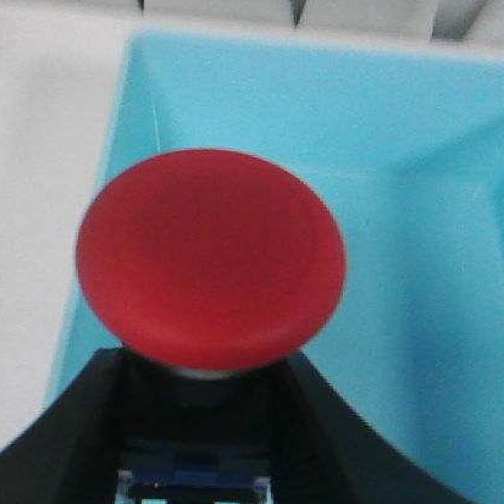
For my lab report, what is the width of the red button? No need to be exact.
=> Approximately 4cm
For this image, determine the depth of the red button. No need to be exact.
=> Approximately 8cm
